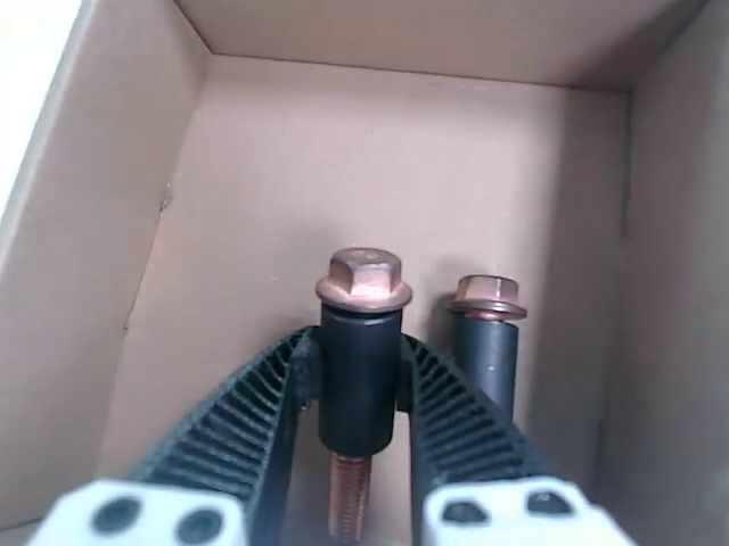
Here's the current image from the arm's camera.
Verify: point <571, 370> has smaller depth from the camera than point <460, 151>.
yes
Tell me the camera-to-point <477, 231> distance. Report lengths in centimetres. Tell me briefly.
The distance from the camera to point <477, 231> is 15.8 cm.
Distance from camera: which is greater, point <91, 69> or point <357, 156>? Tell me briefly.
Between point <91, 69> and point <357, 156>, the one lying at greater depth is point <357, 156>.
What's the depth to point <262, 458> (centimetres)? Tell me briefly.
From the lens, point <262, 458> is about 9.0 cm away.
